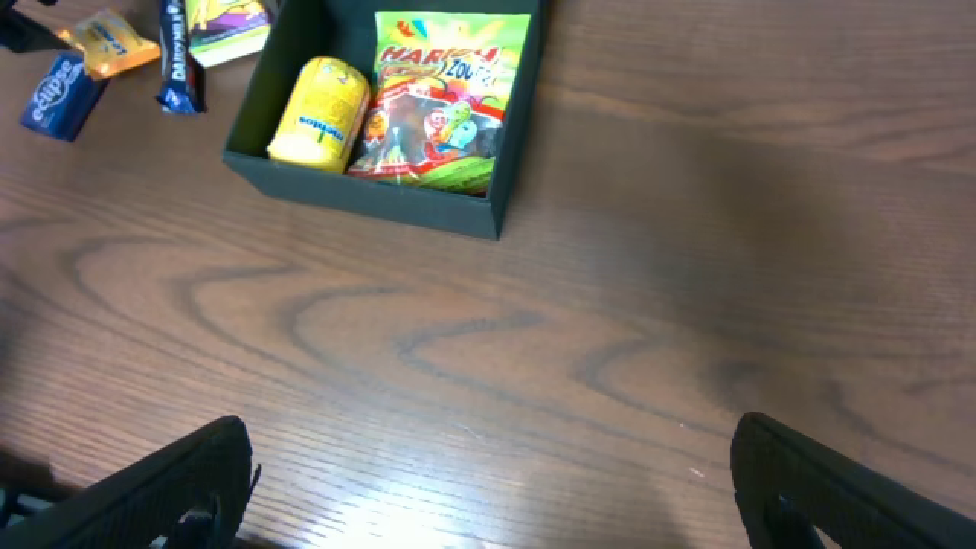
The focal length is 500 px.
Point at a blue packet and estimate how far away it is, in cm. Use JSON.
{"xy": [66, 96], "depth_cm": 43.6}
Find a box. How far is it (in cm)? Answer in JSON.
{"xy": [324, 28], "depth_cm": 43.5}
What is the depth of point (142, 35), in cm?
47.5
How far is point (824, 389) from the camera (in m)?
0.348
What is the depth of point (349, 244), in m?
0.403
